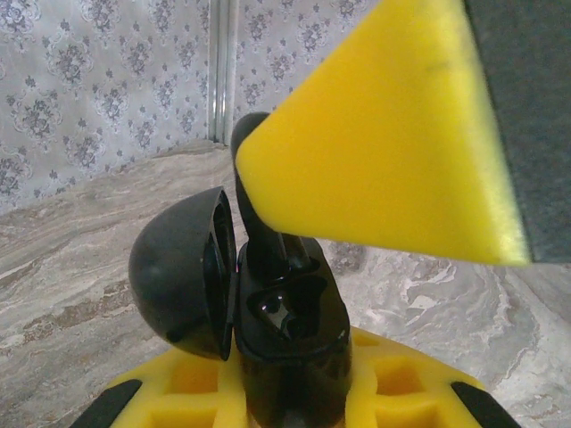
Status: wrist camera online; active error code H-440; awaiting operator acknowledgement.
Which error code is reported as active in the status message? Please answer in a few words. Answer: Error code H-440
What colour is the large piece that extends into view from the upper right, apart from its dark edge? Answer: The large piece is yellow.
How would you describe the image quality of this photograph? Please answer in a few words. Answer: Slightly soft and grainy
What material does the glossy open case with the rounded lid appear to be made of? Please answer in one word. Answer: Plastic
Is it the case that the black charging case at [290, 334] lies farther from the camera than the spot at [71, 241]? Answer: nope
